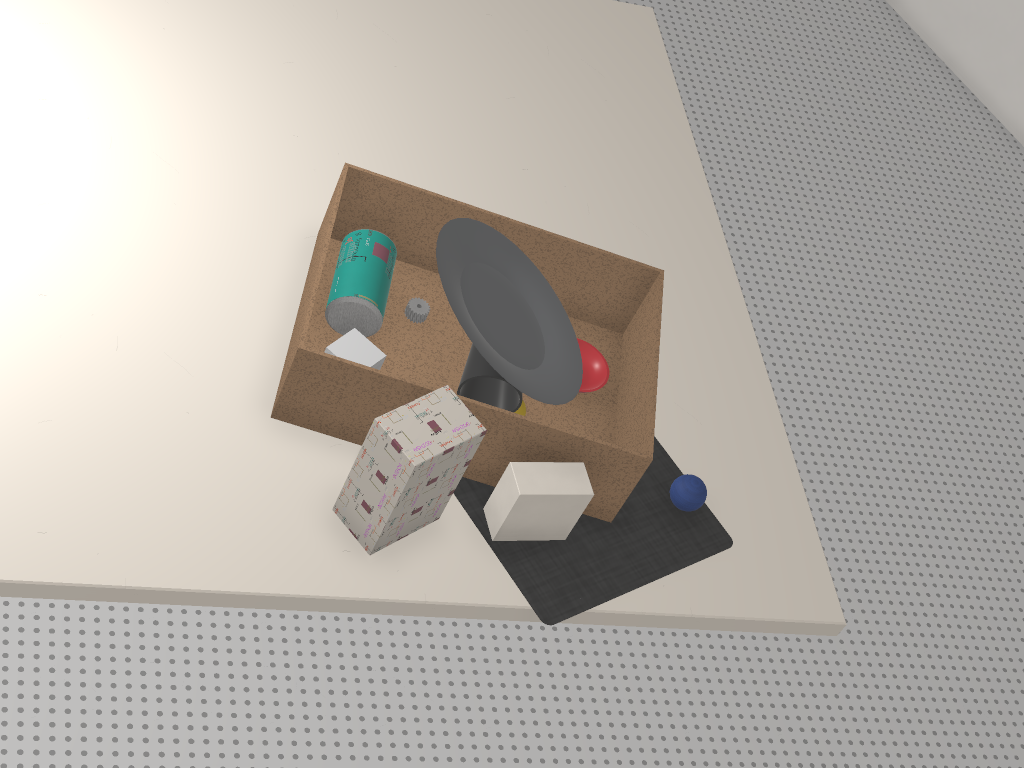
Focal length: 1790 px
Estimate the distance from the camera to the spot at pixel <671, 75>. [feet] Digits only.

8.6

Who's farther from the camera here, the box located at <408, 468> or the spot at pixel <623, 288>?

spot at pixel <623, 288>

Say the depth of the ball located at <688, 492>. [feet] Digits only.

6.7

